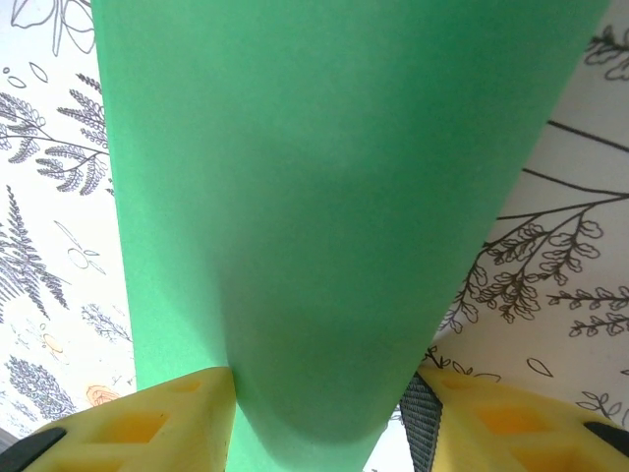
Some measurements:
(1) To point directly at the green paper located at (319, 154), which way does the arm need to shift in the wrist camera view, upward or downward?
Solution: up
